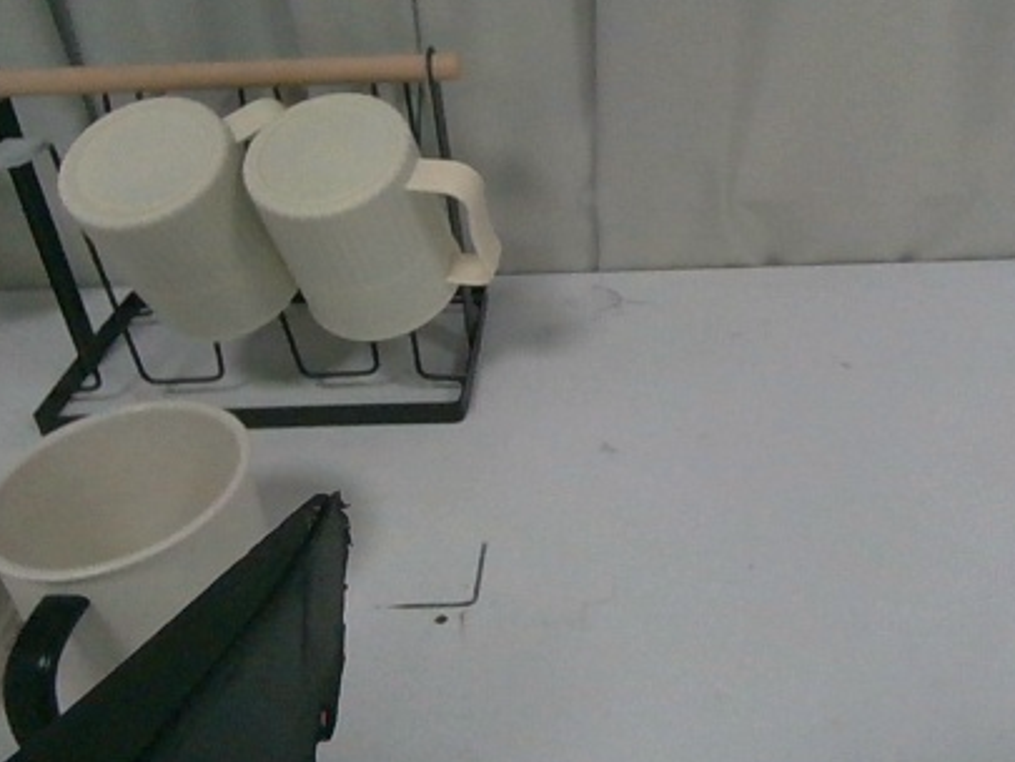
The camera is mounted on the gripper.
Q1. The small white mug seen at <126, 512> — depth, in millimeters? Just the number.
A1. 399

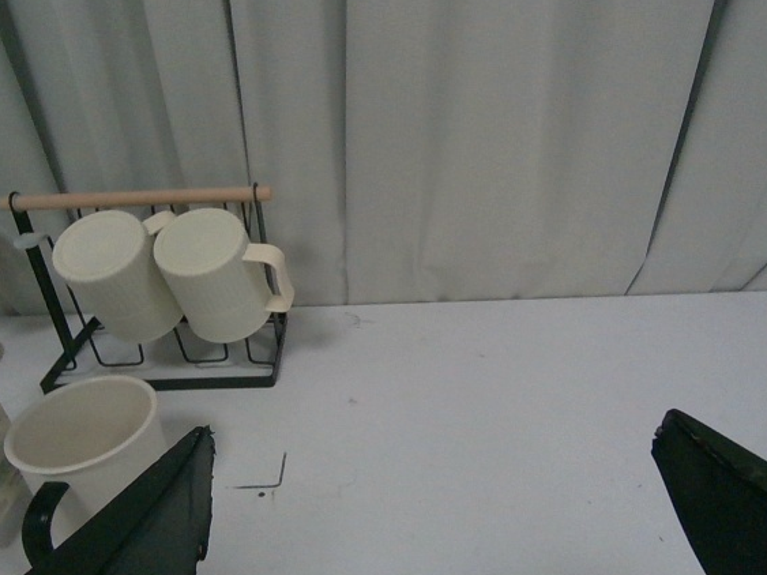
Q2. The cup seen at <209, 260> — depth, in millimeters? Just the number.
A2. 424

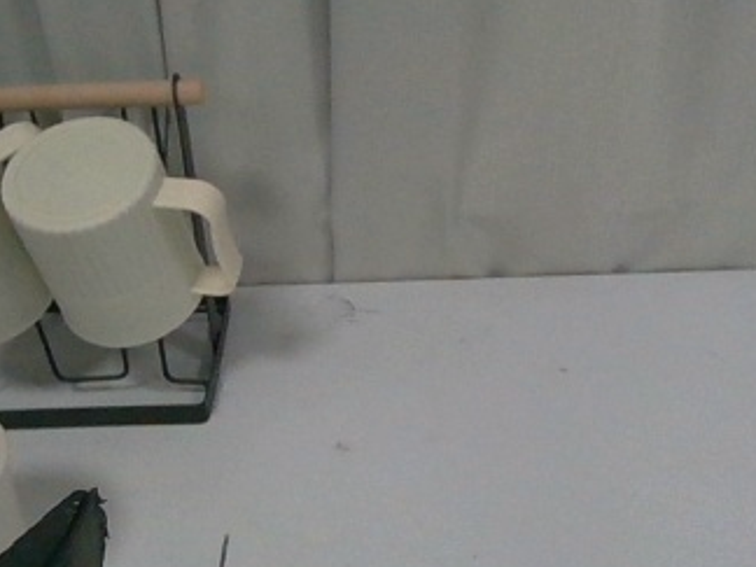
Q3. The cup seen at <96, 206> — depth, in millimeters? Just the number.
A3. 425

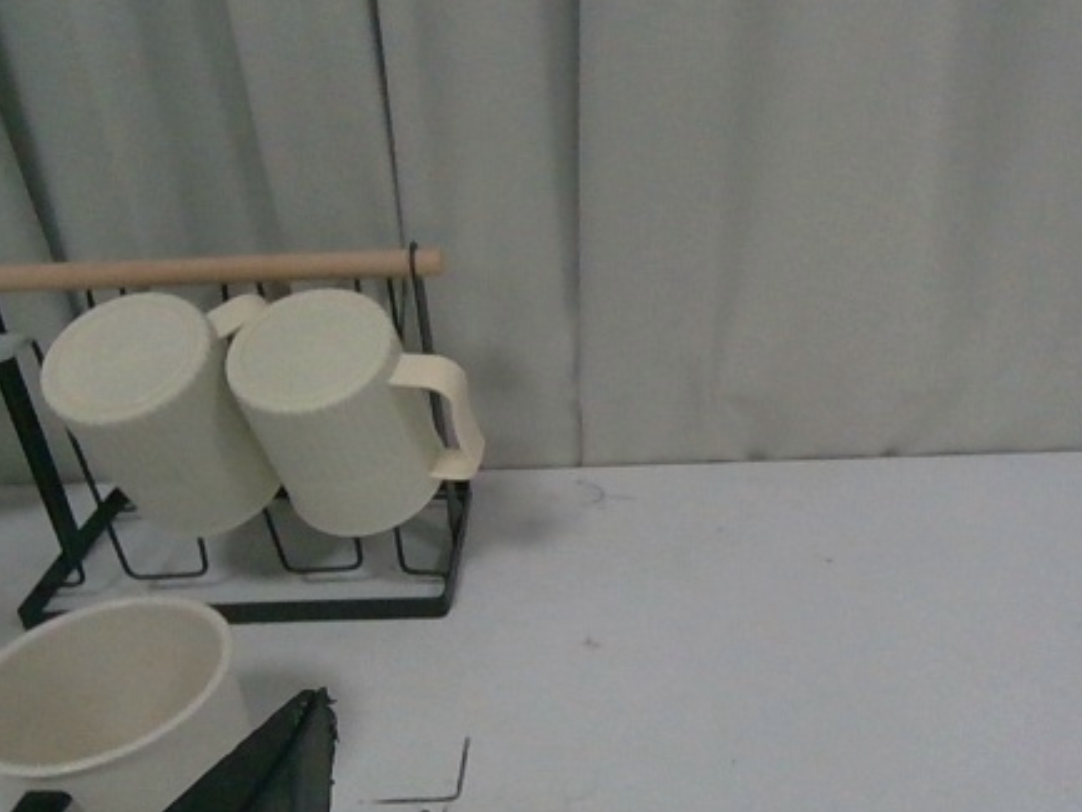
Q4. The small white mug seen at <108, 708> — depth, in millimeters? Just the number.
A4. 397

